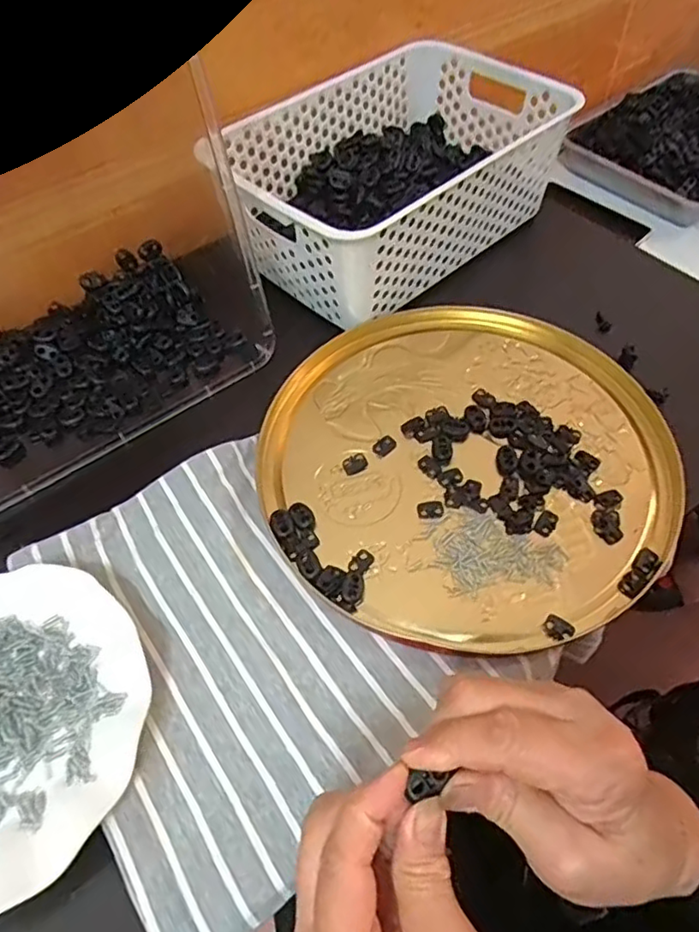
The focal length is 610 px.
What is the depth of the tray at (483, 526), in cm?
45.2
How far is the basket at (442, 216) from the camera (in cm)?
57.6
